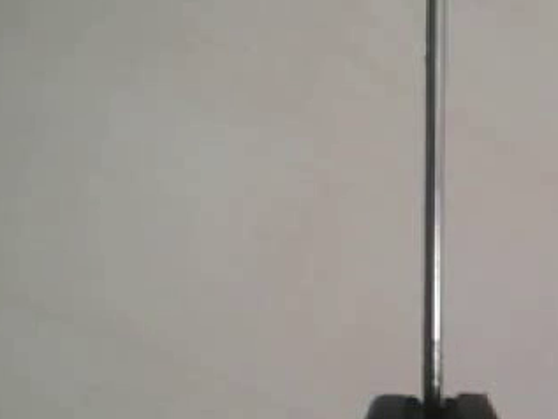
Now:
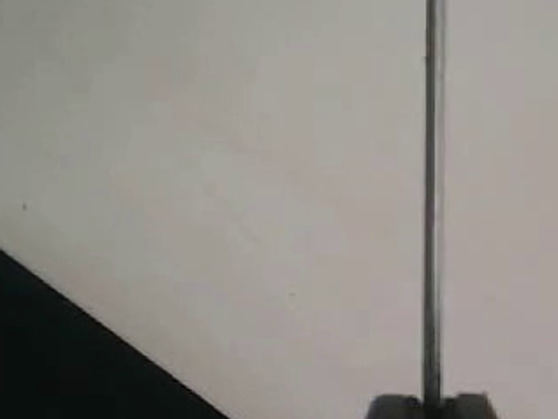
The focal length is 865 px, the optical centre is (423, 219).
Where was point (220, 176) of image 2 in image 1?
out of view
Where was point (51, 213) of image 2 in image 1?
out of view
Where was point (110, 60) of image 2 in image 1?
out of view
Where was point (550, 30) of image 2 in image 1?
[262, 140]
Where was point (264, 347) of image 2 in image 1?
out of view
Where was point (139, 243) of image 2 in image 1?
out of view
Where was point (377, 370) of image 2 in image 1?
out of view
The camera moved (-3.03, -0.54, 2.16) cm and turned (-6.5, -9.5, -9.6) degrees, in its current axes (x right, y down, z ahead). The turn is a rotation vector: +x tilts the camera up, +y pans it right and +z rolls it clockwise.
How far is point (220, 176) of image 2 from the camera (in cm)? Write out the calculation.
In image 1: out of view, so can't triangulate
Depth by eye ~ 24.8 cm
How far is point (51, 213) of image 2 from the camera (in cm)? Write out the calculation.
In image 1: out of view, so can't triangulate
Depth by eye ~ 26.5 cm
